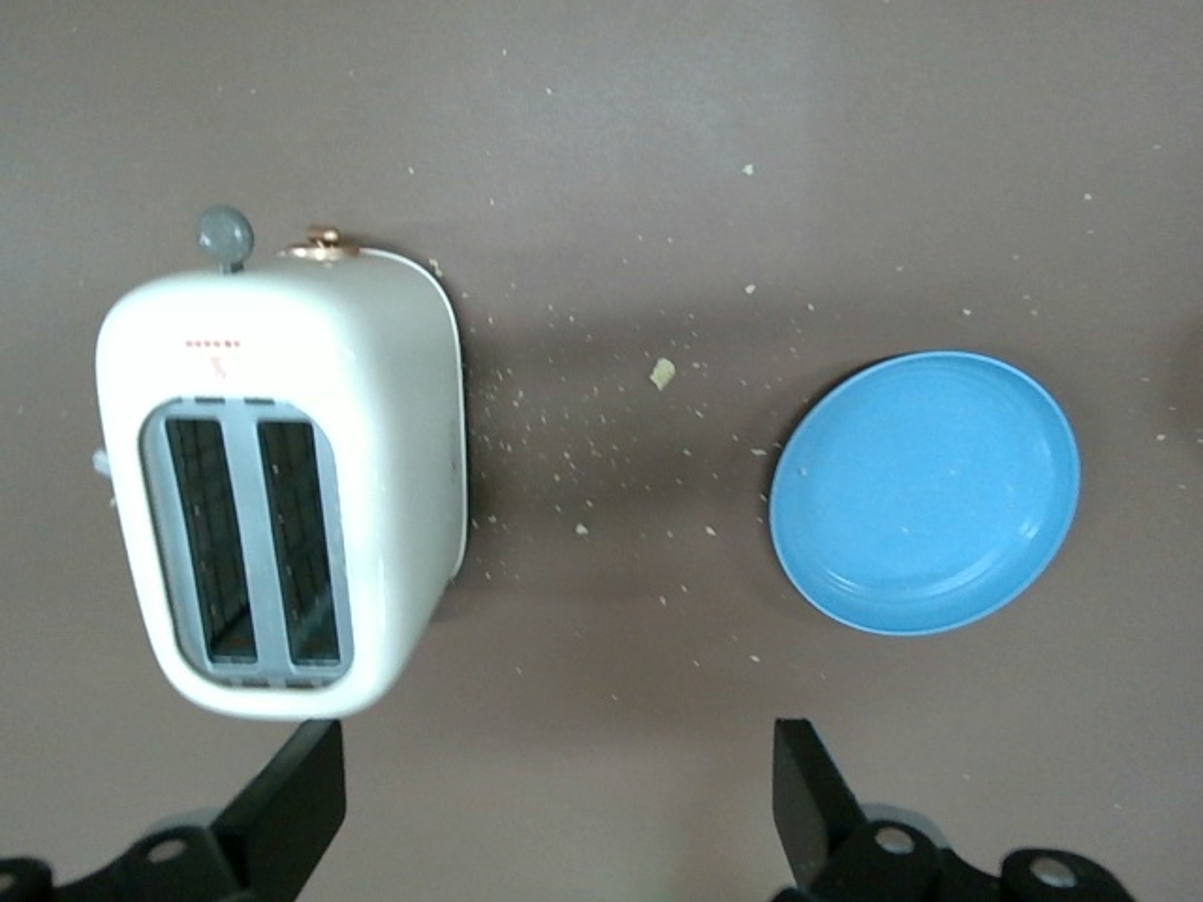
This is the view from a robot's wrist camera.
- Given the white toaster located at (282, 498) and the empty blue plate located at (925, 493), return the one closer to the camera.
- the white toaster
- I'm curious how wide the empty blue plate located at (925, 493) is.
- approx. 19.8 cm
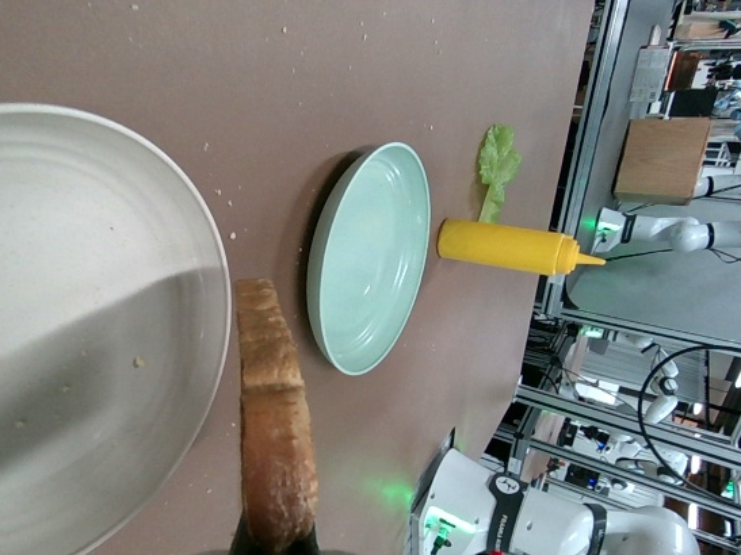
- I'm curious how wide the crust located at (277, 431) is.
- approx. 1.7 cm
